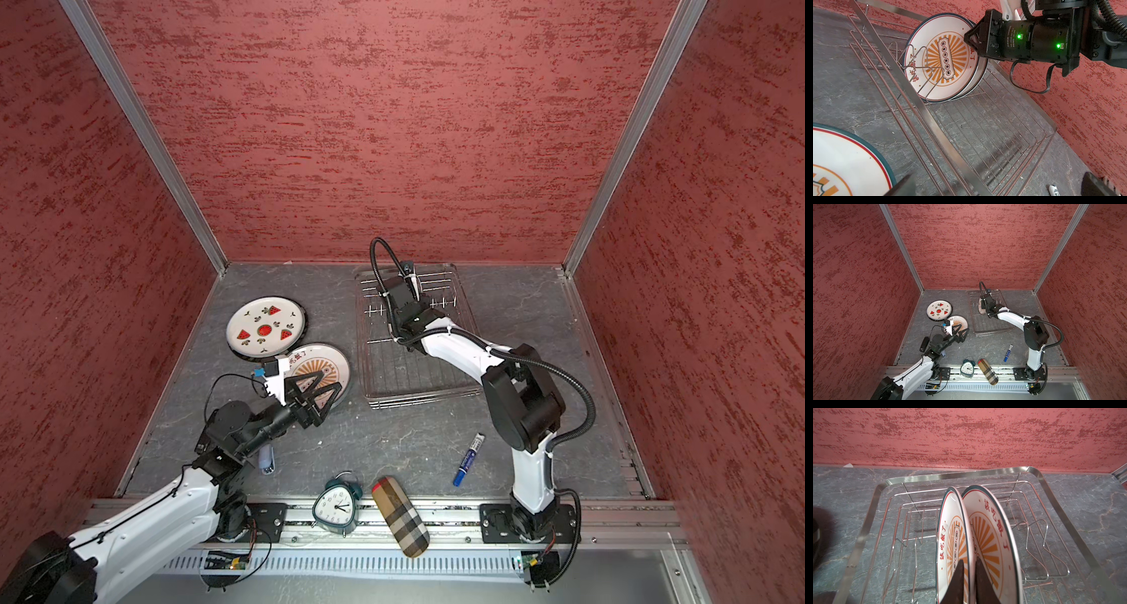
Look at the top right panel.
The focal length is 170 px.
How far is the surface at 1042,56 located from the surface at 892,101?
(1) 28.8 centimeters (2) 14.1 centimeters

1

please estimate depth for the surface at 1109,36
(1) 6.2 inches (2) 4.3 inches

1

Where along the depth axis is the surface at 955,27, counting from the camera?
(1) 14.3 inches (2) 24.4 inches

1

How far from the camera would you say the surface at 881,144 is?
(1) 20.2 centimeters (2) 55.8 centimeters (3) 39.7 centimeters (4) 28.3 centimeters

4

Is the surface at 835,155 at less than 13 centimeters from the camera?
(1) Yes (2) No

2

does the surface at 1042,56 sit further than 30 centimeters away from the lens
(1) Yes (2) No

2

